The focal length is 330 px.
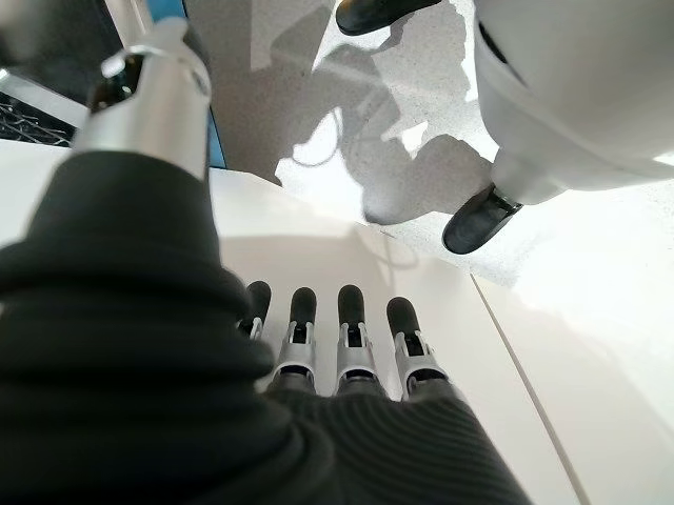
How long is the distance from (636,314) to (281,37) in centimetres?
72.8

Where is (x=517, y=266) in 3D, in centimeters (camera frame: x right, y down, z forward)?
(33.8, 5.6, 56.4)

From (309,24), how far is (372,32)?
0.367 feet

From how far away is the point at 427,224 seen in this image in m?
0.542

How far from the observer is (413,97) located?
536mm

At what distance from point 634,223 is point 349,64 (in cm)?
50.5

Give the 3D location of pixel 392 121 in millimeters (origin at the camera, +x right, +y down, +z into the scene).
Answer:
(127, -184, 549)

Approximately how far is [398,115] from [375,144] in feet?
0.188

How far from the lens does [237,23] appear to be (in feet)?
2.036

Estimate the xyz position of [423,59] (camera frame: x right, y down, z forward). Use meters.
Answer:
(0.170, -0.272, 0.528)

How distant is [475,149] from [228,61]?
469 millimetres

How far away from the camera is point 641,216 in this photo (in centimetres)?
51.2

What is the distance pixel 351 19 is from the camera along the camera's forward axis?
0.537m

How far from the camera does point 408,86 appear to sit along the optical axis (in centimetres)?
53.8

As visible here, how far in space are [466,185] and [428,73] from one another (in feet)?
0.609

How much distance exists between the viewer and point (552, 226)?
0.545m

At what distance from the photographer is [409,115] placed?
53.9cm

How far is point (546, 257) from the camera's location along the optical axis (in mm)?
551
